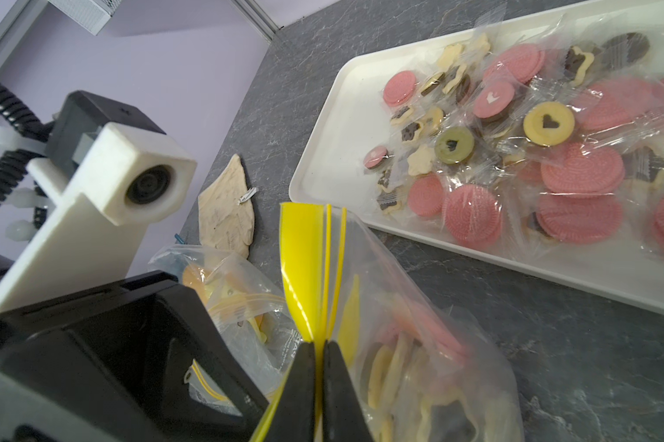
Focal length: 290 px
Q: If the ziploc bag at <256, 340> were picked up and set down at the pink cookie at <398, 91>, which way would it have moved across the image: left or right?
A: Right.
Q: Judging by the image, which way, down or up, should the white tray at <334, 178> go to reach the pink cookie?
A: Up.
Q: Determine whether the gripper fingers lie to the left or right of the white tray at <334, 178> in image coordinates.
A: Left.
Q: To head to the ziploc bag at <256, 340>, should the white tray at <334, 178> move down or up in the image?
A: Down.
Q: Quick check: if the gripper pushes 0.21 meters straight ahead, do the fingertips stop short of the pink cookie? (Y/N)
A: Y.
